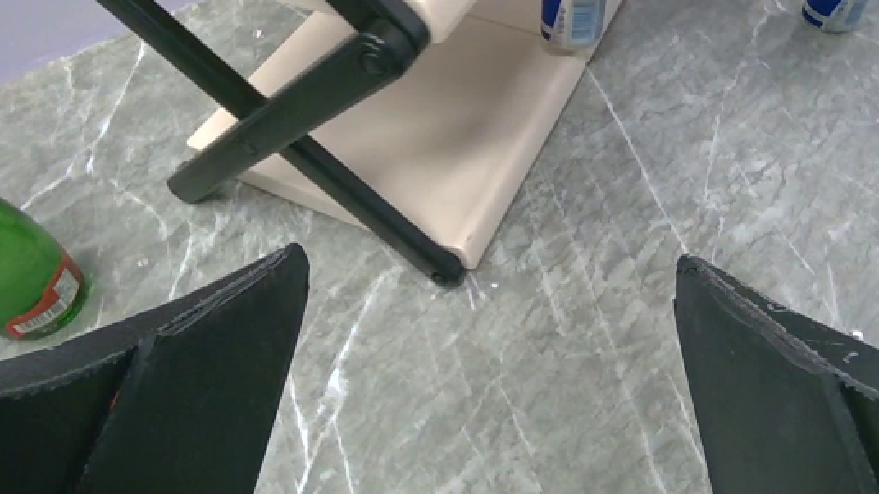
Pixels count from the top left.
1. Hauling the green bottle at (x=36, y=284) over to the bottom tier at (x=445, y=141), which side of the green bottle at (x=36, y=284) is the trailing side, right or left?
left
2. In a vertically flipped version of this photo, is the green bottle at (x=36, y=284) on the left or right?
left
